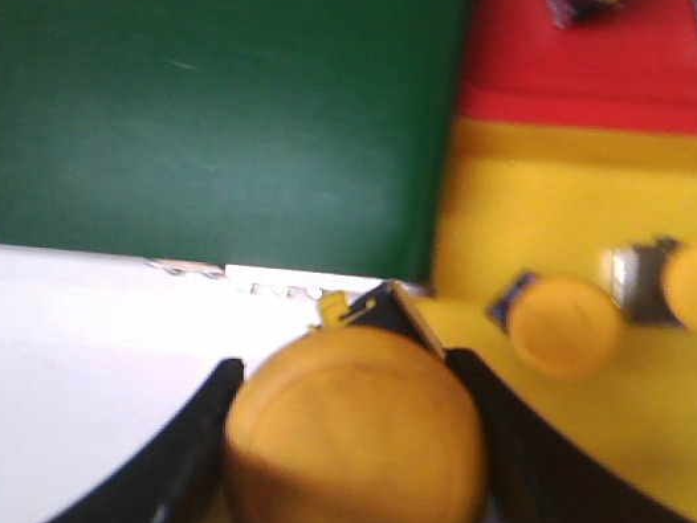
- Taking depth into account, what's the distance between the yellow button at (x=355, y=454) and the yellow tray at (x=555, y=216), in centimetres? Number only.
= 24.7
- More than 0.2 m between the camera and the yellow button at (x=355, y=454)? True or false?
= False.
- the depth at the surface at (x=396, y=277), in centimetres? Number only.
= 24.7
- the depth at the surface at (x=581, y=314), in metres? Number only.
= 0.233
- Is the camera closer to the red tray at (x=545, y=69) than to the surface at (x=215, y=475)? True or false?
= False.
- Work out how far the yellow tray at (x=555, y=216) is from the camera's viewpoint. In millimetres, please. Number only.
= 310
